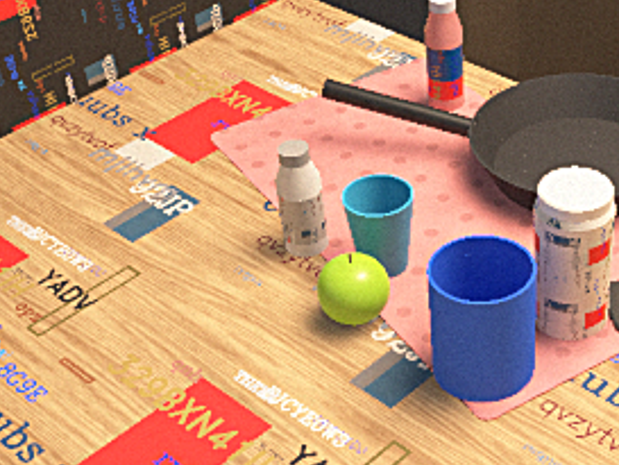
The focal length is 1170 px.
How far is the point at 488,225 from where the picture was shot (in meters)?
1.188

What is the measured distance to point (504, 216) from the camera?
119.7cm

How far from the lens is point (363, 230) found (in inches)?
43.23

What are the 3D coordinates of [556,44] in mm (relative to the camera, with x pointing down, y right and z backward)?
(-288, 380, -1785)

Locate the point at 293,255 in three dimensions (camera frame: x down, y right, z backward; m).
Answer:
(0.023, -0.014, -1.185)

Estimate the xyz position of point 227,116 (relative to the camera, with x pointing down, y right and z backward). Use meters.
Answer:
(-0.135, -0.092, -1.412)

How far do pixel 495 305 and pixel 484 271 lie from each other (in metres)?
0.094

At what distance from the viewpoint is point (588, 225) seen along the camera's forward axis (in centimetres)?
95.8

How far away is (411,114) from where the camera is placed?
50.27 inches

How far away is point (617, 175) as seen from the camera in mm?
1226

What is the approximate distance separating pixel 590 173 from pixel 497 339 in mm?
167

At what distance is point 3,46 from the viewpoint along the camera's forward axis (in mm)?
1381

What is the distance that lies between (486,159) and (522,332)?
1.091 ft

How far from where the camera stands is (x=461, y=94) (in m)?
1.363

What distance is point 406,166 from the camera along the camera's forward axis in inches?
50.69
